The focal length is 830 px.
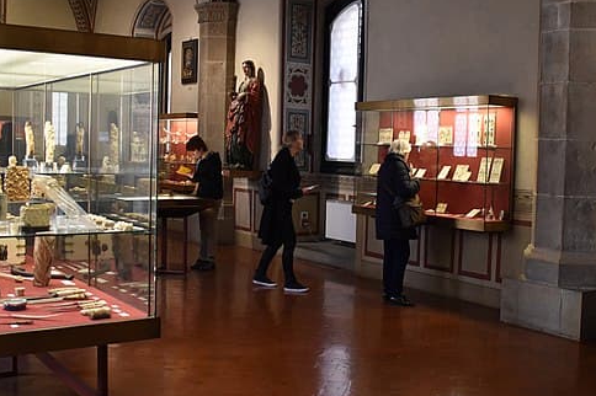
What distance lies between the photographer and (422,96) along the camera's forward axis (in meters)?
9.46

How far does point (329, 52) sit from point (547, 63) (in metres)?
5.65

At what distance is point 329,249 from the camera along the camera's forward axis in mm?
11642

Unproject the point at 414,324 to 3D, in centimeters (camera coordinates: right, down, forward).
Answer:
(107, 116, 763)

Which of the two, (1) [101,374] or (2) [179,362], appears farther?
(2) [179,362]

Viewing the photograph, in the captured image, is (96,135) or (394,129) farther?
(394,129)

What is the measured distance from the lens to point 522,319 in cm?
760

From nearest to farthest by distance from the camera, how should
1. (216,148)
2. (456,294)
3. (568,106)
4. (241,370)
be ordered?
(241,370) < (568,106) < (456,294) < (216,148)

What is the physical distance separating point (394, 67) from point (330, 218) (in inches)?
120

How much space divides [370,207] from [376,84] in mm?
1572

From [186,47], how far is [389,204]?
24.3 feet

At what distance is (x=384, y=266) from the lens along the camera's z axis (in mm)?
8676

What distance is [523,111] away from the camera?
26.7 feet

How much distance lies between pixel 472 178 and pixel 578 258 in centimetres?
171

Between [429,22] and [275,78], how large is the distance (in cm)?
367

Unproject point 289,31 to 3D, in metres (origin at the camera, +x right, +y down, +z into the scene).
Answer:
(-0.12, -2.49, 12.39)

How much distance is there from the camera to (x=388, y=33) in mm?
9972

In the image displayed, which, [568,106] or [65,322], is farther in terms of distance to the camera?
[568,106]

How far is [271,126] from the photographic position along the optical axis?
12.6 metres

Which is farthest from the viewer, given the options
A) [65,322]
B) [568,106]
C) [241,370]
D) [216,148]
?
[216,148]

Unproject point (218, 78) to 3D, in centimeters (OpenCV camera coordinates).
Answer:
(-127, -193, 1344)

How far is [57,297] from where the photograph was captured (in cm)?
427

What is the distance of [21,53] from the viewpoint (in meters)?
3.95
